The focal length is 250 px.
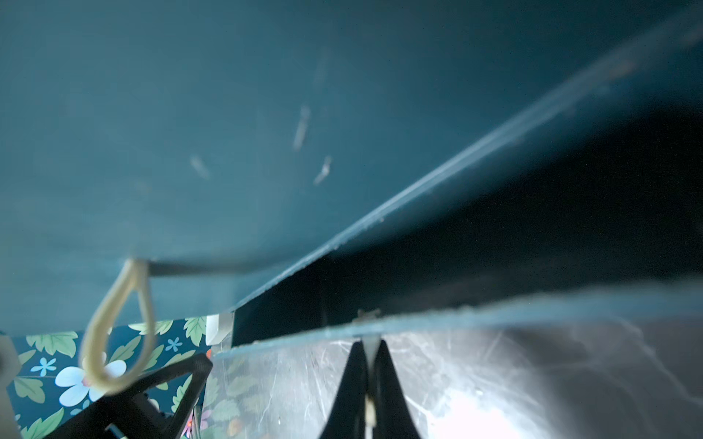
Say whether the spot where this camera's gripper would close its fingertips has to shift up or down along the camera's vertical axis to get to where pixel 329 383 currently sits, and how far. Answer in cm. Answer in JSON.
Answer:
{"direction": "down", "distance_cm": 6.7}

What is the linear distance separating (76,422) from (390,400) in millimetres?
261

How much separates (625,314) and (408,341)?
0.087 meters

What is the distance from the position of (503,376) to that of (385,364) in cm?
5.4

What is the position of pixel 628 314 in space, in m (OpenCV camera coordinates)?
(0.082, 0.028, 0.074)

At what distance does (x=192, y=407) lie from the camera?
7.67 inches

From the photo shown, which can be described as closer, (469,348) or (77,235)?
(77,235)

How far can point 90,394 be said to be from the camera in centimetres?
47.8

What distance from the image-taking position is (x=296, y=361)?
0.741 ft

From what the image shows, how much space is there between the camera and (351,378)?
2.87 inches

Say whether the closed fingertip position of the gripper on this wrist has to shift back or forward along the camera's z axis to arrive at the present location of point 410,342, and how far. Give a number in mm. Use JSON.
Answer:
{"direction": "forward", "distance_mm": 37}

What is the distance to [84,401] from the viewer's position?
1.556 feet

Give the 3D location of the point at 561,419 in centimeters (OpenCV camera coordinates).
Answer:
(6.8, 6.4, 8.3)

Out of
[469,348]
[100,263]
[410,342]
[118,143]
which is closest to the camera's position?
[118,143]

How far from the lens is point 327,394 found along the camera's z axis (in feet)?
0.604

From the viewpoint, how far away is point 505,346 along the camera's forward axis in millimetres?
98

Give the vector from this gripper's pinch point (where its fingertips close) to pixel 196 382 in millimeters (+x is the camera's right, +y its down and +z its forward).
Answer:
(-131, 75, 101)

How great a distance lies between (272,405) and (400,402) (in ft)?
0.834

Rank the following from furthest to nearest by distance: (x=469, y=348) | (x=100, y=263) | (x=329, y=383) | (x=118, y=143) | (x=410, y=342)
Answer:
1. (x=329, y=383)
2. (x=410, y=342)
3. (x=469, y=348)
4. (x=100, y=263)
5. (x=118, y=143)

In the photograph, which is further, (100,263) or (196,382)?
(196,382)

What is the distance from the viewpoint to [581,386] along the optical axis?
8.0 cm

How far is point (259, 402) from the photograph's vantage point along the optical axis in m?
0.284

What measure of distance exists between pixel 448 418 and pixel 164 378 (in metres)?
0.215

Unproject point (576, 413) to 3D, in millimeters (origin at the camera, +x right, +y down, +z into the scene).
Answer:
(71, 61, 80)

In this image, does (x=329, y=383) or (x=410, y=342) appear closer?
(x=410, y=342)

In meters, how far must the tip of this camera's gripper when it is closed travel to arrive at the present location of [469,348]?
0.050
